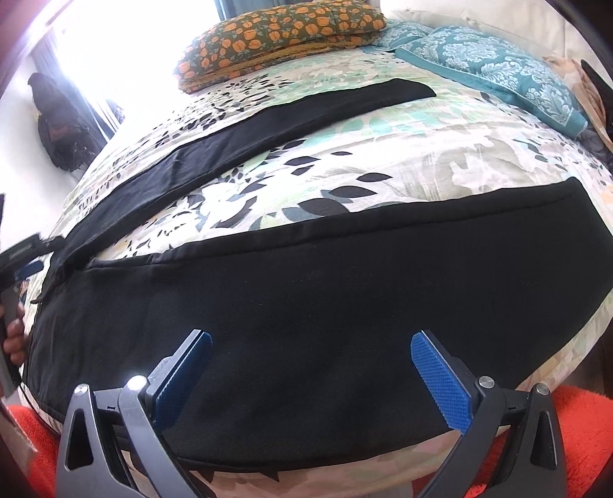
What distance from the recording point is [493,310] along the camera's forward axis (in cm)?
11.6

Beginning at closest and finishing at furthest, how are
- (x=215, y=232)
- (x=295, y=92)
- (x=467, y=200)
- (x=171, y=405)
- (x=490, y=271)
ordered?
(x=171, y=405), (x=490, y=271), (x=467, y=200), (x=215, y=232), (x=295, y=92)

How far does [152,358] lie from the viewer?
0.141m

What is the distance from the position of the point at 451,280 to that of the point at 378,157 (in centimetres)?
15.2

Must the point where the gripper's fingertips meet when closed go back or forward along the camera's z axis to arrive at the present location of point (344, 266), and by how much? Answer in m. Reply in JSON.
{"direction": "forward", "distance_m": 0.027}

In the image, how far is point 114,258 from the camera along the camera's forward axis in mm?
229

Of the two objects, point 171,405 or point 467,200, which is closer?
point 171,405

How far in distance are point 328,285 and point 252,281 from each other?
0.176 ft

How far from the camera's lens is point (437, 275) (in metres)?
0.138

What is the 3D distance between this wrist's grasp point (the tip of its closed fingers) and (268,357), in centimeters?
3.2

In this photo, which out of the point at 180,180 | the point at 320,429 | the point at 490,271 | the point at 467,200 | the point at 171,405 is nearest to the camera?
the point at 171,405

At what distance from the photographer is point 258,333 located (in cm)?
14.1

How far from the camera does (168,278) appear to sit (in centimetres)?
18.0

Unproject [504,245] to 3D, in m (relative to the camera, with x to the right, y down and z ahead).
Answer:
(0.149, -0.014, 0.135)

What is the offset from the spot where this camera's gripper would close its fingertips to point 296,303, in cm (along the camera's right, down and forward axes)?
(-1.0, -1.1, 1.9)

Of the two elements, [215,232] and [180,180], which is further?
[180,180]

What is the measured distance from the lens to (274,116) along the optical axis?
0.350m

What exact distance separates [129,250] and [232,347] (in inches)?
8.17

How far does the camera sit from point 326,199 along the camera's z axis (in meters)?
0.201

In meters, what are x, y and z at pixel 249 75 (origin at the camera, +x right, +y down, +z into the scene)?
(-0.232, -0.727, 0.673)

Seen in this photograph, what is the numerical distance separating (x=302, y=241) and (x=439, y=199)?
0.405 feet

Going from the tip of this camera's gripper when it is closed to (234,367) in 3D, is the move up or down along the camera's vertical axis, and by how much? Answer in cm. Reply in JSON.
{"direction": "down", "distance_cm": 2.8}

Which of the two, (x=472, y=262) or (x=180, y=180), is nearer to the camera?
(x=472, y=262)

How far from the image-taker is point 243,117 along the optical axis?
40.4cm

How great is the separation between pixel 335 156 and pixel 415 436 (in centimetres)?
26.0

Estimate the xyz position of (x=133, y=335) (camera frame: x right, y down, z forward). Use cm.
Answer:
(-15.2, 6.2, 15.5)

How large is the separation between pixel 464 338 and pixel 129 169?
2.147 feet
